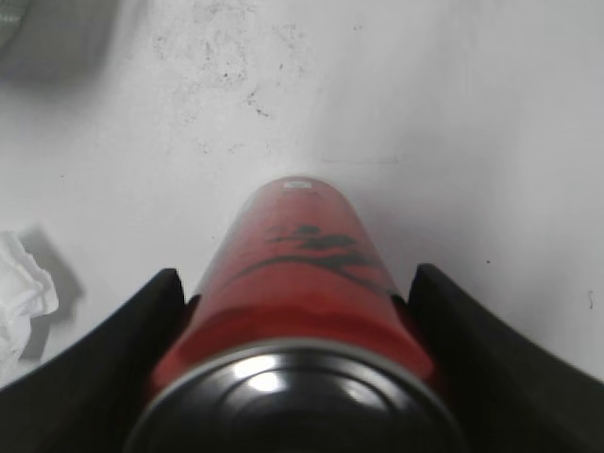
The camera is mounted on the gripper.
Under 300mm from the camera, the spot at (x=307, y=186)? Yes
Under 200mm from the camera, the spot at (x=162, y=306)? Yes
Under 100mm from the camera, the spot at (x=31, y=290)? No
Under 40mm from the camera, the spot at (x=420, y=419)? No
